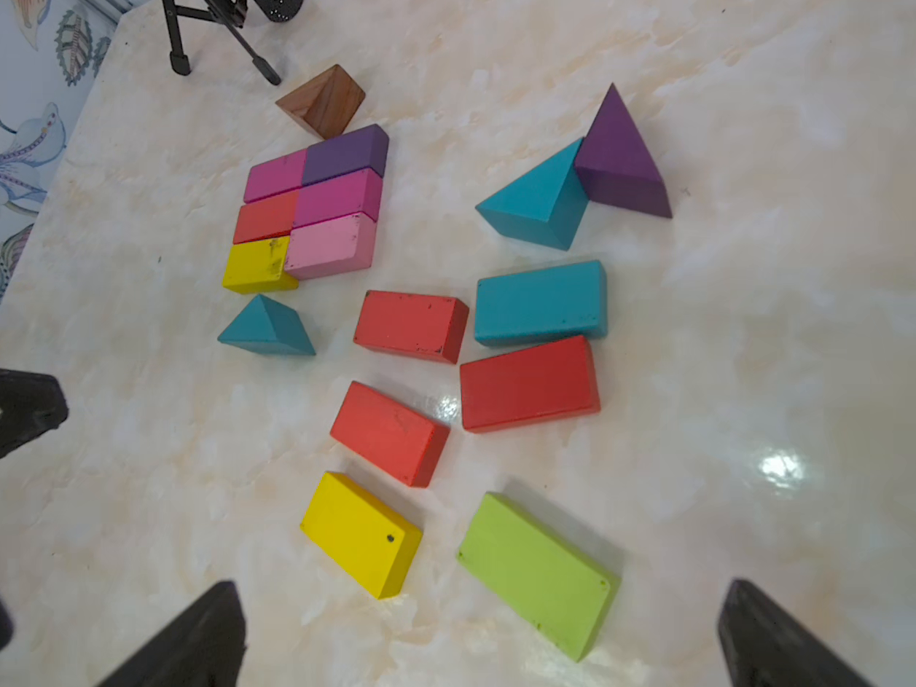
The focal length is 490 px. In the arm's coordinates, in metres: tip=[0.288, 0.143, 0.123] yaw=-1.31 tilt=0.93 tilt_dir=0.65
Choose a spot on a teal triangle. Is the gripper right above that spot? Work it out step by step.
Teal triangle: at (266, 328)
Spot straight below the gripper: (609, 582)
Gap right in the image ≈ -0.183 m
Gap up in the image ≈ 0.119 m
Image right, in the arm's axes = (cos(yaw), sin(yaw)) = (cos(-1.31), sin(-1.31)) = (0.258, -0.966)
Image up, in the arm's axes = (-sin(yaw), cos(yaw)) = (0.966, 0.258)
Move = gap right * image right + gap up * image up = -0.183 * (0.258, -0.966) + 0.119 * (0.966, 0.258) = (0.068, 0.207) m
New position = tip + move = (0.288, 0.143) + (0.068, 0.207) = (0.356, 0.350) m
Distance to move = sqrt(0.068^2 + 0.207^2) = 0.218 m
Lined up (within 0.02 m)? 0.218 >= 0.02, so no
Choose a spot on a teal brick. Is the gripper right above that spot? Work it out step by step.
Teal brick: at (543, 304)
Spot straight below the gripper: (609, 582)
Gap right in the image ≈ -0.020 m
Gap up in the image ≈ 0.107 m
Image right, in the arm's axes = (cos(yaw), sin(yaw)) = (cos(-1.31), sin(-1.31)) = (0.258, -0.966)
Image up, in the arm's axes = (-sin(yaw), cos(yaw)) = (0.966, 0.258)
Move = gap right * image right + gap up * image up = -0.020 * (0.258, -0.966) + 0.107 * (0.966, 0.258) = (0.098, 0.047) m
New position = tip + move = (0.288, 0.143) + (0.098, 0.047) = (0.386, 0.190) m
Distance to move = sqrt(0.098^2 + 0.047^2) = 0.109 m
Lined up (within 0.02 m)? 0.109 >= 0.02, so no
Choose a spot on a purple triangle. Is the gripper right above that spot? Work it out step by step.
Purple triangle: at (616, 167)
Spot straight below the gripper: (609, 582)
Gap right in the image ≈ 0.021 m
Gap up in the image ≈ 0.153 m
Image right, in the arm's axes = (cos(yaw), sin(yaw)) = (cos(-1.31), sin(-1.31)) = (0.258, -0.966)
Image up, in the arm's axes = (-sin(yaw), cos(yaw)) = (0.966, 0.258)
Move = gap right * image right + gap up * image up = 0.021 * (0.258, -0.966) + 0.153 * (0.966, 0.258) = (0.153, 0.019) m
New position = tip + move = (0.288, 0.143) + (0.153, 0.019) = (0.441, 0.162) m
Distance to move = sqrt(0.153^2 + 0.019^2) = 0.154 m
Lined up (within 0.02 m)? 0.154 >= 0.02, so no
